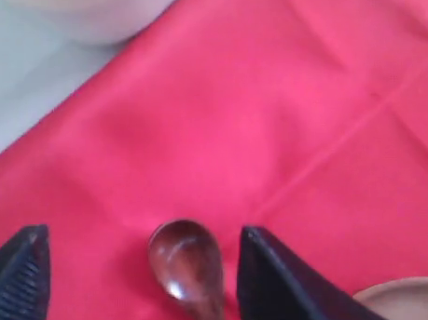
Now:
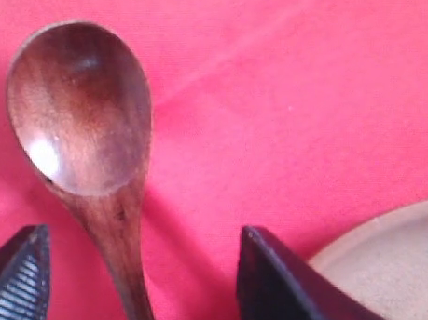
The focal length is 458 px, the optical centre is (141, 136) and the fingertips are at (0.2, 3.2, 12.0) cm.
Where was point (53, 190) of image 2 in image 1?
[176, 302]
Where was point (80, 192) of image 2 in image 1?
[190, 300]
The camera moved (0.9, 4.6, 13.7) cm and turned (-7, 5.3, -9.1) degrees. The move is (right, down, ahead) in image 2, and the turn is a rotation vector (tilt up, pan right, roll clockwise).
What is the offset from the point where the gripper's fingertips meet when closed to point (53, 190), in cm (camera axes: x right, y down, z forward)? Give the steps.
Same point in image 1: (176, 302)
Lens distortion: small
Corrected for the turn = (176, 302) rotated by (7, -5.3, 9.1) degrees = (112, 241)
Parallax in x = 112 − 53 = 59 px
Pixels from centre = 112 − 141 = -29 px
Depth = (focal length × move right − pixels from centre × move ahead) / parallax = (458 × 0.9 − (-29) × 13.7) / 59 = (412.2 − (-397.3)) / 59 = 809.5 / 59 = 13.7 cm
Right of the camera = (x − centre x) × depth / focal length = (53 − 141) × 13.7 / 458 = -2.6 cm
Down from the camera = (y − centre y) × depth / focal length = (190 − 136) × 13.7 / 458 = 1.6 cm
From the fingertips = (right, down, depth) − fingertips = (-2.6, 1.6, 13.7) − (0.2, 3.2, 12.0) = (-2.8, -1.6, 1.7) cm
Is that point where the fingertips would close? no
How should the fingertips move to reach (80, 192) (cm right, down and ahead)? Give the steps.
Same point in image 1: (190, 300)
Lens distortion: small
Corrected for the turn = (190, 300) rotated by (7, -5.3, 9.1) degrees = (125, 241)
Parallax in y = 241 − 192 = 49 px
Pixels from centre = 241 − 136 = 105 px
Depth = (focal length × move down − pixels from centre × move ahead) / parallax = (458 × 4.6 − 105 × 13.7) / 49 = (2106.8 − 1438.5) / 49 = 668.3 / 49 = 13.6 cm
Right of the camera = (x − centre x) × depth / focal length = (80 − 141) × 13.6 / 458 = -1.8 cm
Down from the camera = (y − centre y) × depth / focal length = (192 − 136) × 13.6 / 458 = 1.7 cm
From the fingertips = (right, down, depth) − fingertips = (-1.8, 1.7, 13.6) − (0.2, 3.2, 12.0) = (-2.0, -1.5, 1.6) cm
Is that point where the fingertips would close? no
